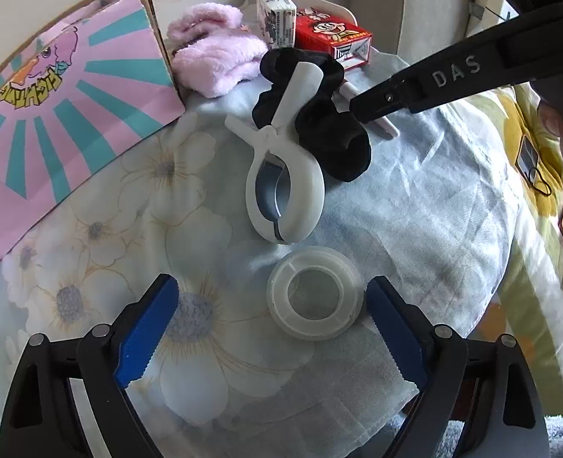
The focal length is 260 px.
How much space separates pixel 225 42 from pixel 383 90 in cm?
12.5

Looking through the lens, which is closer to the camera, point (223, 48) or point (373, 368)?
point (373, 368)

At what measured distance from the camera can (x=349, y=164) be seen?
140mm

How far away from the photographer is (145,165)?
16.0 centimetres

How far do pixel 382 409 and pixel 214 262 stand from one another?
0.385ft

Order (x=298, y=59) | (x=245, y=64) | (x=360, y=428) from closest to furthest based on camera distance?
(x=360, y=428), (x=298, y=59), (x=245, y=64)

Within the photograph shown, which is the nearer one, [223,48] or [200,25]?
[223,48]

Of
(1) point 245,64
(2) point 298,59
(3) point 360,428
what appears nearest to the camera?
(3) point 360,428

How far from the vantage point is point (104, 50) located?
0.103 meters

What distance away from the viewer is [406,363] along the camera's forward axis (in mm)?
72

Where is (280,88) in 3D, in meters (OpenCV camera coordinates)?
(0.000, -0.084, 0.138)

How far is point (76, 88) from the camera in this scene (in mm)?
108

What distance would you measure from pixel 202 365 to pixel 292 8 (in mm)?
243

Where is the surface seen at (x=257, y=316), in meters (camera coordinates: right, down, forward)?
(-0.012, 0.043, 0.121)

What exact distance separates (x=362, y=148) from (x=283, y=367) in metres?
0.123

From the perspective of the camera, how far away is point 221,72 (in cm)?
15.8

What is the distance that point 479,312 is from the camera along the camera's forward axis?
0.115 metres

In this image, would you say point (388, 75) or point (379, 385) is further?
point (388, 75)

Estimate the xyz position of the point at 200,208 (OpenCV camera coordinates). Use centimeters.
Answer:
(-4.7, -1.2, 14.5)

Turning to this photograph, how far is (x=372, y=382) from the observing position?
105 millimetres

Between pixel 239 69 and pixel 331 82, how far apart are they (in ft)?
0.249

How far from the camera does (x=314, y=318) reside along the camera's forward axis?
4.73 inches

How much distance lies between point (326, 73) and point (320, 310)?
0.137m
